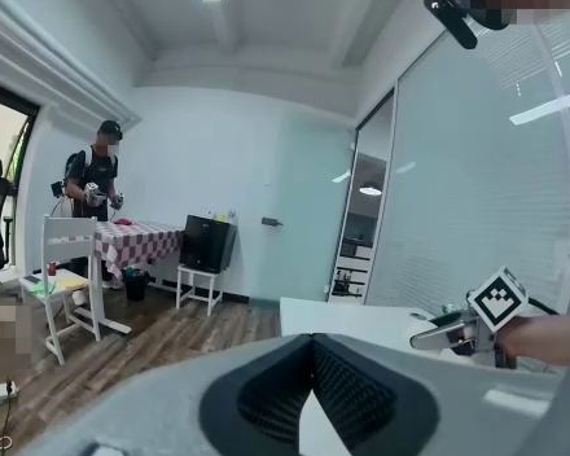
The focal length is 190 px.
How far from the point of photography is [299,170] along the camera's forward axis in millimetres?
2188

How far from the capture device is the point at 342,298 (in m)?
2.230

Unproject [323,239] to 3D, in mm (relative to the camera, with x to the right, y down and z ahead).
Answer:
(435, 125, 2201)

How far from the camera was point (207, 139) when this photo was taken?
7.168ft

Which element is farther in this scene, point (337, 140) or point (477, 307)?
point (337, 140)

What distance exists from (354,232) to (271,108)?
70.98 inches

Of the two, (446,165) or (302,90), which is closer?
(446,165)

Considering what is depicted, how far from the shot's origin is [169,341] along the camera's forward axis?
1272 millimetres

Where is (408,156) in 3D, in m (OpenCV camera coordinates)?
(0.754, -0.464, 1.038)

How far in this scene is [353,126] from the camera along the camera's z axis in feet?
7.246

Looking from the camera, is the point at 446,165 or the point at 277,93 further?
the point at 277,93

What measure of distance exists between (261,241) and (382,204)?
1.375 m

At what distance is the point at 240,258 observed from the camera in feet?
7.244

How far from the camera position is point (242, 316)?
191.0 centimetres

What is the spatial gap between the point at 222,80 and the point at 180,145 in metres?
1.009

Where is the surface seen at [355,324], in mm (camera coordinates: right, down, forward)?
(196, 276, 493)

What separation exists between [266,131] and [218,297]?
198.2cm

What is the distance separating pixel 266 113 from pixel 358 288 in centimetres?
241.6

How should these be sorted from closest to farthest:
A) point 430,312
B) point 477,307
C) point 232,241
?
point 477,307, point 430,312, point 232,241

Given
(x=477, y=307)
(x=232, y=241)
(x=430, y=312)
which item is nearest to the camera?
(x=477, y=307)

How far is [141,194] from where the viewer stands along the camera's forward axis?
7.143 feet

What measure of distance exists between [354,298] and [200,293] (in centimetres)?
187.8

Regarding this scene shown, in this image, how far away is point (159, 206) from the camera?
86.09 inches
